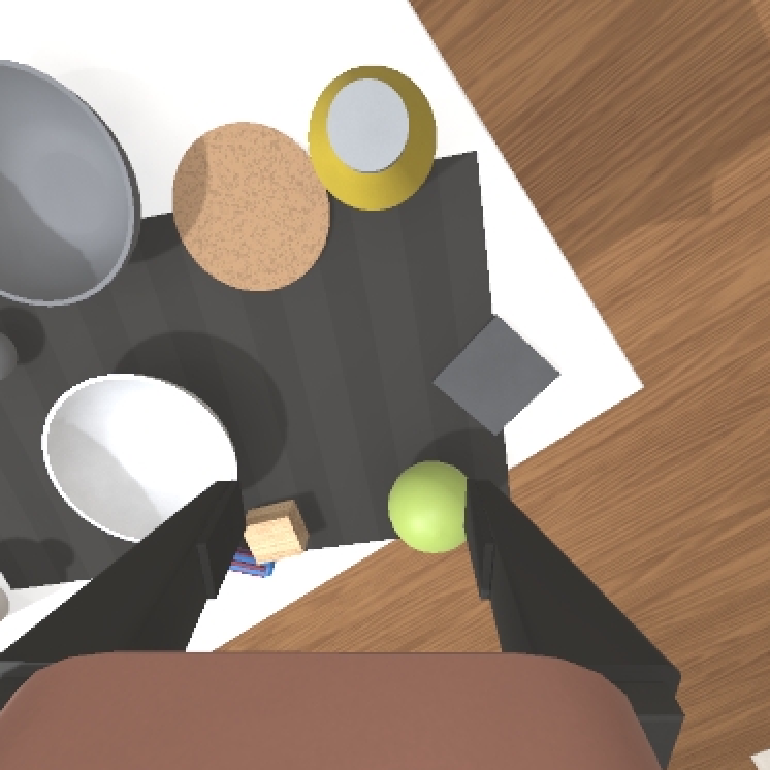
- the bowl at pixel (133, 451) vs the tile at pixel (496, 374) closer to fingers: the tile
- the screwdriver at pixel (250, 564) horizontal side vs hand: left
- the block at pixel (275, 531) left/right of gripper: left
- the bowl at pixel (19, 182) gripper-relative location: left 228 mm, up 86 mm, forward 223 mm
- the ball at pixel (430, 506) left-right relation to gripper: right
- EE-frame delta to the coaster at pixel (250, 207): left 80 mm, up 72 mm, forward 223 mm
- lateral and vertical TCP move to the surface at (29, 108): left 202 mm, up 126 mm
